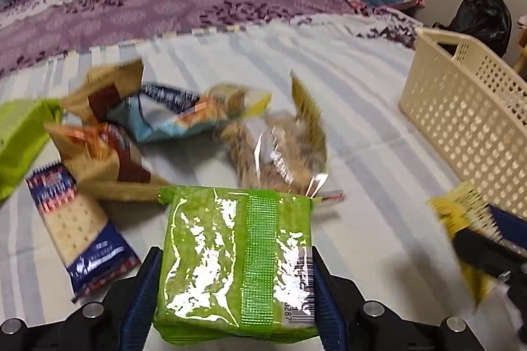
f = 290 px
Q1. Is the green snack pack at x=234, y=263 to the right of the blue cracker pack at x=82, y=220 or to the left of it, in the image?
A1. right

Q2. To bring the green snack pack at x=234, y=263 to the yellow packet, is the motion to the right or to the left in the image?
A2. right

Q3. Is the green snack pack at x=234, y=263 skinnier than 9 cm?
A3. Yes

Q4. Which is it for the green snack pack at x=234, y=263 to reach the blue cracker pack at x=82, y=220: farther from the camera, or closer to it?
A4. farther

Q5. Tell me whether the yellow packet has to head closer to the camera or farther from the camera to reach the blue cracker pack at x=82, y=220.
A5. farther

